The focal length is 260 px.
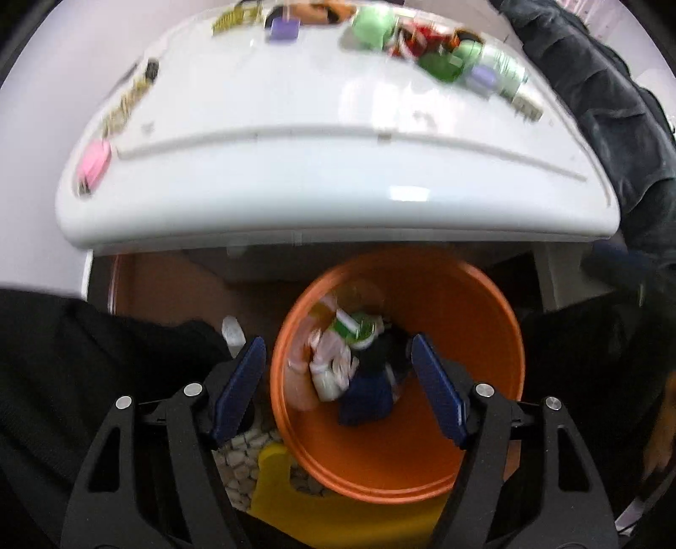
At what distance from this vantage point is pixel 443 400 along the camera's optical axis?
78 millimetres

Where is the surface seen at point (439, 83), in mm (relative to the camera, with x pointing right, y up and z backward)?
(100, 191, -194)

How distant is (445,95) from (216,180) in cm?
21.3

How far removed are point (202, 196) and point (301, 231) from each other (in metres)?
0.063

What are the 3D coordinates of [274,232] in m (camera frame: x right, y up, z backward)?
(-0.036, 0.024, -0.141)

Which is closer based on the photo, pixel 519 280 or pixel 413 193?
pixel 413 193

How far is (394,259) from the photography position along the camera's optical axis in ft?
0.727

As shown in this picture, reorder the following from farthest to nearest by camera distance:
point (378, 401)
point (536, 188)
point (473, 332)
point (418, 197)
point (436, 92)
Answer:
point (378, 401) > point (473, 332) > point (436, 92) > point (536, 188) > point (418, 197)

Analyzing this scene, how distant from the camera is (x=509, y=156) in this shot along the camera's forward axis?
17.4 centimetres

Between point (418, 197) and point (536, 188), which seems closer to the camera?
point (418, 197)

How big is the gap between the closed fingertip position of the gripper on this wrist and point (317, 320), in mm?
234

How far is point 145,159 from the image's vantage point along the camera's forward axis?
136 millimetres

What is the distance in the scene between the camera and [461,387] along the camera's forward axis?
75 millimetres

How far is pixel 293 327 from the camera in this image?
19.5 cm

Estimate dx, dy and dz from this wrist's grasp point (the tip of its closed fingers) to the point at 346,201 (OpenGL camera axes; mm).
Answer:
(4, 75, -9)

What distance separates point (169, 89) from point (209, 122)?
95 millimetres

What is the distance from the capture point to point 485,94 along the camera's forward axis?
0.653ft

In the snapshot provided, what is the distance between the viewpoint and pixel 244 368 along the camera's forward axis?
90mm

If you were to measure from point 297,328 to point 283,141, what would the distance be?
0.451 ft

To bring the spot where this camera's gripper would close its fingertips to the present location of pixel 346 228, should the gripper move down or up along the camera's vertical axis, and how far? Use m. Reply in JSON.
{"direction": "up", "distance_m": 0.061}

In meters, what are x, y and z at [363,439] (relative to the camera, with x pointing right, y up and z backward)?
(0.033, -0.230, -0.310)

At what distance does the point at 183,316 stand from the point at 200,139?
0.434 m

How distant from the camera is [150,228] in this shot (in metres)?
0.125

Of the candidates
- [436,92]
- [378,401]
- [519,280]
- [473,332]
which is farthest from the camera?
[519,280]

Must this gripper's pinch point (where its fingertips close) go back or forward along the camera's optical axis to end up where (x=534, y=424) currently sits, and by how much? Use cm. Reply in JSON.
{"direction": "back", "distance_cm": 7.5}

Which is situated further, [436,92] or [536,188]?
[436,92]

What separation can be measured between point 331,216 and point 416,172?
65 millimetres
